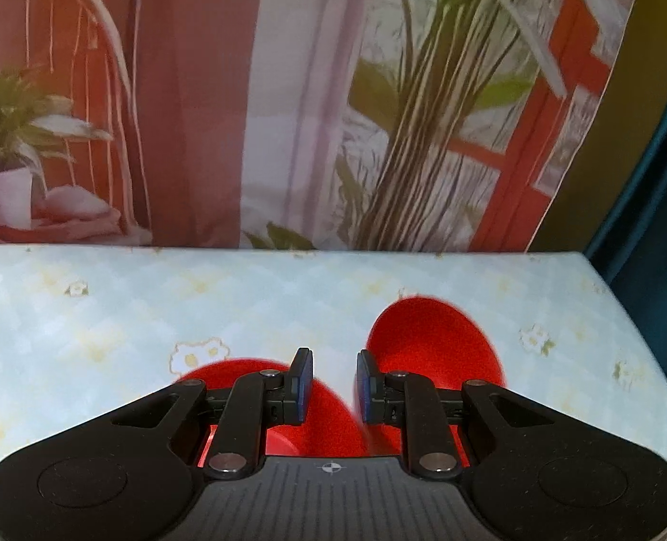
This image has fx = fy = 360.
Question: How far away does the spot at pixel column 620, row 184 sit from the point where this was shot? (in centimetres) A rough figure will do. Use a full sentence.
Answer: The distance from the camera to the spot at pixel column 620, row 184 is 44 centimetres.

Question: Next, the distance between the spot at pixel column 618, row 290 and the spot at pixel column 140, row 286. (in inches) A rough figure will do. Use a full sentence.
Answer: The spot at pixel column 618, row 290 and the spot at pixel column 140, row 286 are 26 inches apart.

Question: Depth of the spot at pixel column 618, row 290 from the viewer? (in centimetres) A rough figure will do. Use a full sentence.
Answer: The spot at pixel column 618, row 290 appears at a camera distance of 44 centimetres.

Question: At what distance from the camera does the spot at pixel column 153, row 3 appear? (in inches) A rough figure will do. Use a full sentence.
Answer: The spot at pixel column 153, row 3 is at a depth of 8 inches.

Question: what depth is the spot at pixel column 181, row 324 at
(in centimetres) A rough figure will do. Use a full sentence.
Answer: The spot at pixel column 181, row 324 lies at roughly 25 centimetres from the camera.

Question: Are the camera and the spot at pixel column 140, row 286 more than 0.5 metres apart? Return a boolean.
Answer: false

